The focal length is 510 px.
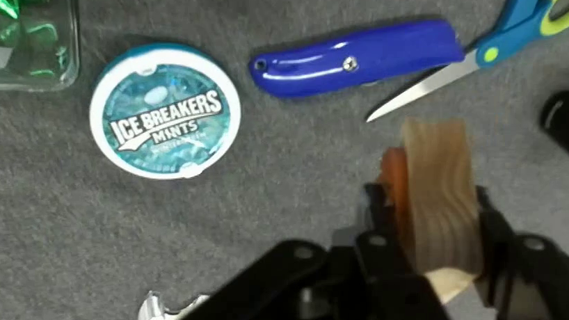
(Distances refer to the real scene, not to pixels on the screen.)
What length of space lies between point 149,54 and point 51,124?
0.07 meters

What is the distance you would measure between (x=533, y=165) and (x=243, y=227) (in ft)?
0.82

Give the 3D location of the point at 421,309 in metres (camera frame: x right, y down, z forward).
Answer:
(0.025, 0.028, 0.092)

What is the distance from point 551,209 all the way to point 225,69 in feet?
1.11

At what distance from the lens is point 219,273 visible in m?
0.38

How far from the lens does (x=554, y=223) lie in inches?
18.46

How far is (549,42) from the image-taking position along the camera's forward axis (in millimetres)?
352

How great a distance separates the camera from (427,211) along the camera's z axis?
14.1cm

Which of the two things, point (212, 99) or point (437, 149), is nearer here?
point (437, 149)

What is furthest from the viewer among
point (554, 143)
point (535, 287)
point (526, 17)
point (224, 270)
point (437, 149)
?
point (554, 143)

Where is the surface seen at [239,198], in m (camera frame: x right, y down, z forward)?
(-0.030, 0.026, 0.348)

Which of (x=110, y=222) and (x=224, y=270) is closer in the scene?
(x=110, y=222)

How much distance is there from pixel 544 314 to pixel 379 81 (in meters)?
0.24

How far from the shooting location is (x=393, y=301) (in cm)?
9.4

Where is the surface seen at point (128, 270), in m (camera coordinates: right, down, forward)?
(-0.103, 0.074, 0.354)

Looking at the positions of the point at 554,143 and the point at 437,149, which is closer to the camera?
the point at 437,149

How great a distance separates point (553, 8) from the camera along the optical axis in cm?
33.7

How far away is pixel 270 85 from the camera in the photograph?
29.9 centimetres

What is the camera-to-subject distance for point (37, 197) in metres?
0.31

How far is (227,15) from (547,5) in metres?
0.21

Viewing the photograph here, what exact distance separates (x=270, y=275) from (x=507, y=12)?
28.9 centimetres

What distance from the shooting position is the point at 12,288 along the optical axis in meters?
0.34

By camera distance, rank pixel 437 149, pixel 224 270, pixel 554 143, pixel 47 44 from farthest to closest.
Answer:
pixel 554 143
pixel 224 270
pixel 47 44
pixel 437 149
